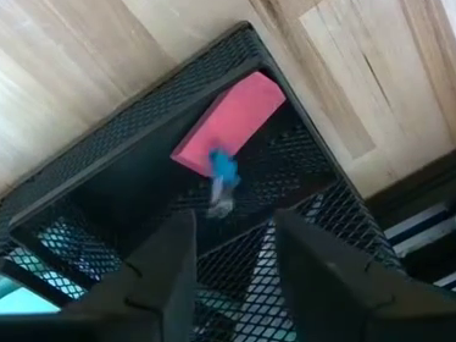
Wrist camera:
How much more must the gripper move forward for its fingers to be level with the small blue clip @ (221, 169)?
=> 4.6 centimeters
